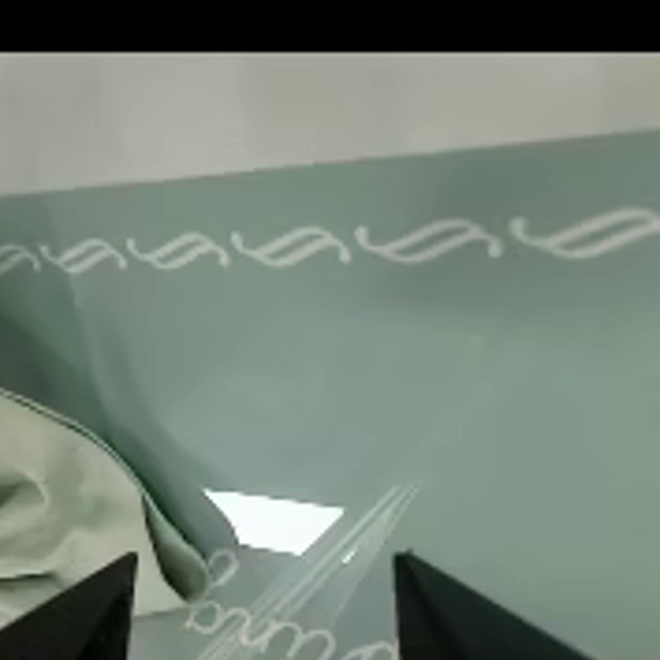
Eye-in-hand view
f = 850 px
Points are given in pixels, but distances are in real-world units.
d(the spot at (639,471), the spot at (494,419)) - 31 millimeters
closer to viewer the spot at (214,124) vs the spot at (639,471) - The spot at (639,471)
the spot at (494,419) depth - 191 millimeters
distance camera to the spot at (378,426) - 208 millimeters
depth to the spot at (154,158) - 218 millimeters
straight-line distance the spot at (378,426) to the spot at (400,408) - 9 millimeters
